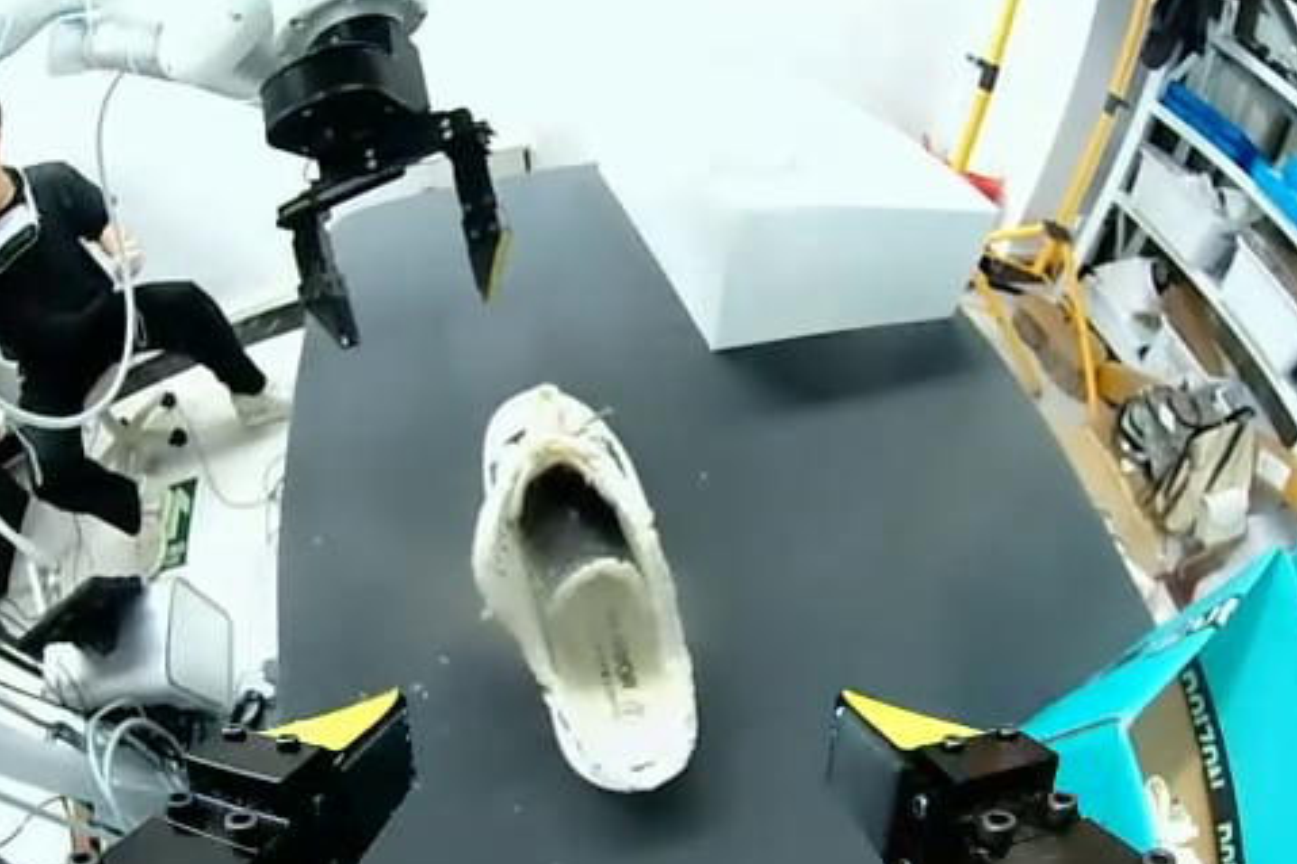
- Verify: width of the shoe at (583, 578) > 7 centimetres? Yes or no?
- yes
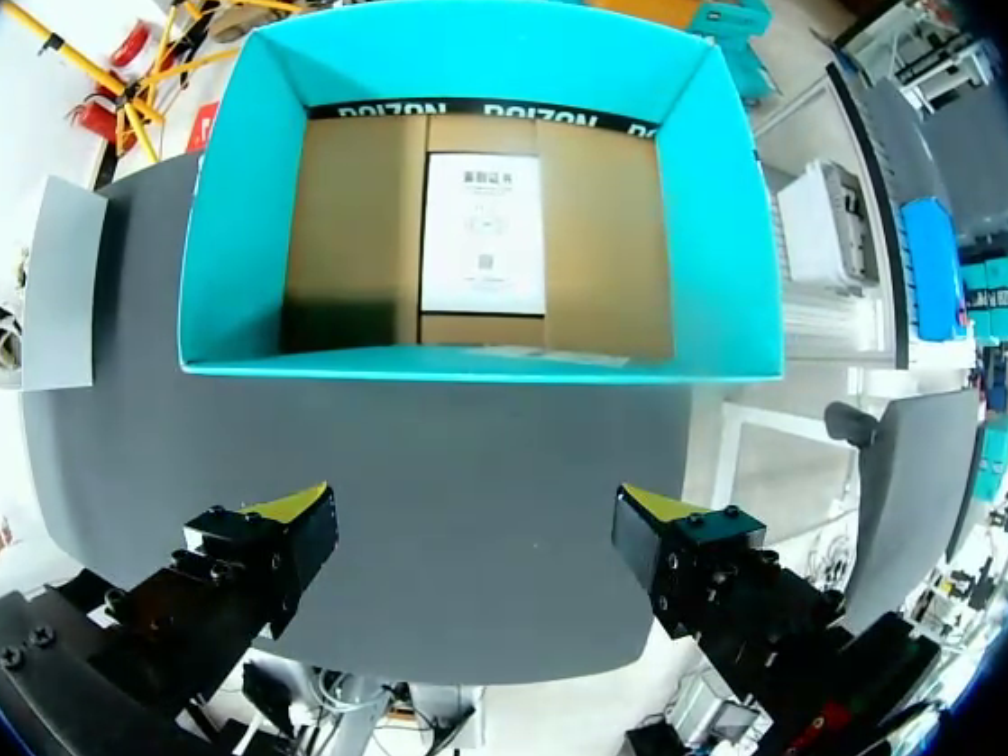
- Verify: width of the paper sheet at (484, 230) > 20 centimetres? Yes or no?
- no
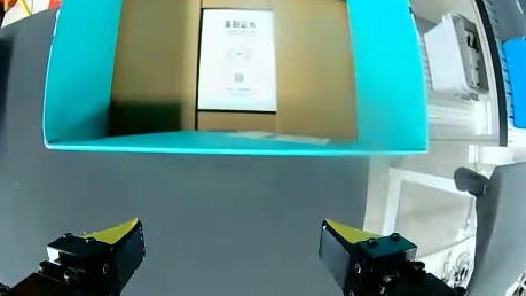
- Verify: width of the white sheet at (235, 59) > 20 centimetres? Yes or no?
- no
